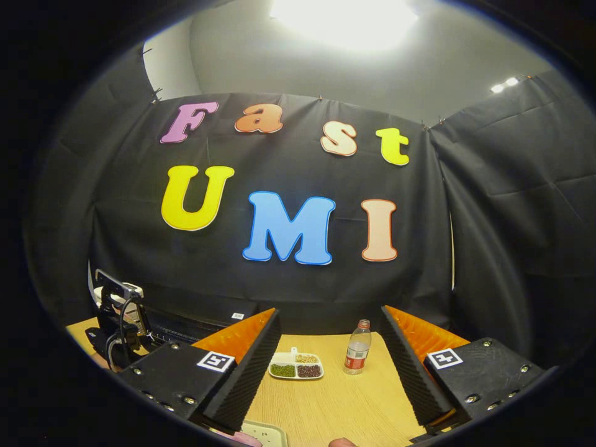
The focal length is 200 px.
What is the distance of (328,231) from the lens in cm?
72.4

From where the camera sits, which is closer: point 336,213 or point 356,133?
point 336,213

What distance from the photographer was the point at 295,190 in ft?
2.427

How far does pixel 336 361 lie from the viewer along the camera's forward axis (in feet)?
1.523

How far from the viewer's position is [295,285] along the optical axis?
674 millimetres

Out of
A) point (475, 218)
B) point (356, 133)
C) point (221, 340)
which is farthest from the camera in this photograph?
point (356, 133)

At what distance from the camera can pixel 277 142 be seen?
782mm

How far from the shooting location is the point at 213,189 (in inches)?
27.47

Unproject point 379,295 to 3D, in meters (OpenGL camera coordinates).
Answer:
(0.317, -0.332, -0.698)

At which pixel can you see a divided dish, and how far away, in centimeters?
(296, 366), 42.9 centimeters

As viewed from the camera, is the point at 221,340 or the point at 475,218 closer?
the point at 221,340

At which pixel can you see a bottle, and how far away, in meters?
(357, 347), 0.394 meters

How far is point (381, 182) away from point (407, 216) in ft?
0.683

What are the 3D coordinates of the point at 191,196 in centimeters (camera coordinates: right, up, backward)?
(-41.5, 11.8, -68.1)

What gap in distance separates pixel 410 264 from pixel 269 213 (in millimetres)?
626

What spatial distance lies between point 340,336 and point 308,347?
0.520ft

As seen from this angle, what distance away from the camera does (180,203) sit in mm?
668

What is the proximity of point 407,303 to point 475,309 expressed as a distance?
338 millimetres

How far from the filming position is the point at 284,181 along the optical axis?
0.742 m
